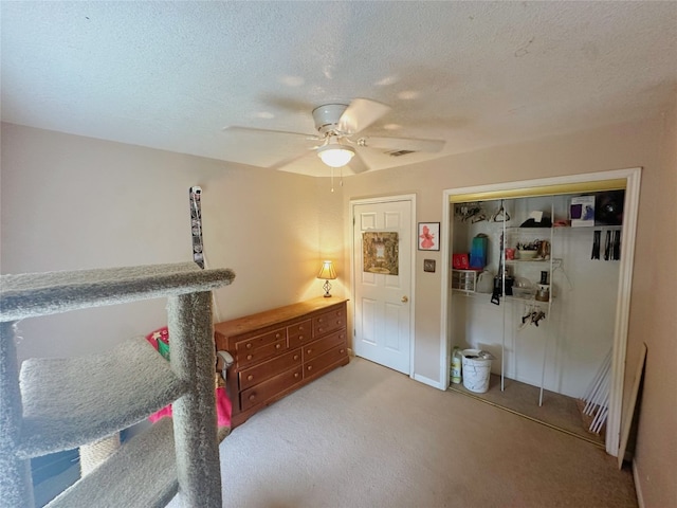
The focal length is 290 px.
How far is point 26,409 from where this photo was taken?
21.3 inches

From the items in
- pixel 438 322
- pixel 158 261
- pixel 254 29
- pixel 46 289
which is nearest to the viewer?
pixel 46 289

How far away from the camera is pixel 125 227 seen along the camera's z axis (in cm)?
223

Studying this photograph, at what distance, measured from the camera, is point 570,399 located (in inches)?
110

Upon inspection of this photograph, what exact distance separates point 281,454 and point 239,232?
1.99 metres

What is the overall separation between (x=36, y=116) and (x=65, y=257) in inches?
35.0

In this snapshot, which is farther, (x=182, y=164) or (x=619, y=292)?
(x=182, y=164)

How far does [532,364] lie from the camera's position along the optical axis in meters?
3.05

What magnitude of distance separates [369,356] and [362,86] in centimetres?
314

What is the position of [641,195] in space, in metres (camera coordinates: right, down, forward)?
(2.03, -0.39, 1.93)

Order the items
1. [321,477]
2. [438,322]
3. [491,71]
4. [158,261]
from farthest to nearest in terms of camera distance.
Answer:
[438,322] → [158,261] → [321,477] → [491,71]

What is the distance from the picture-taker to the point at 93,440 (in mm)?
514

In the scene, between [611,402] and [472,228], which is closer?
[611,402]

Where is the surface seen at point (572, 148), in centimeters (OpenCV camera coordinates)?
(176, -79, 216)

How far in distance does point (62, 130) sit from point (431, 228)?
120 inches

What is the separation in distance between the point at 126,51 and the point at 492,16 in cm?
136

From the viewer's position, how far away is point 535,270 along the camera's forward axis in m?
2.95

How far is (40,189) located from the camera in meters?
1.89

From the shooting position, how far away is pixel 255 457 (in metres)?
2.16

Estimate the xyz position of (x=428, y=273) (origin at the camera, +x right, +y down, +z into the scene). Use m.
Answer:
(0.96, 0.21, 3.06)

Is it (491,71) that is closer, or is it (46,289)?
(46,289)

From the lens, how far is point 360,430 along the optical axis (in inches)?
95.5

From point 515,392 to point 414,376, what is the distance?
3.31ft
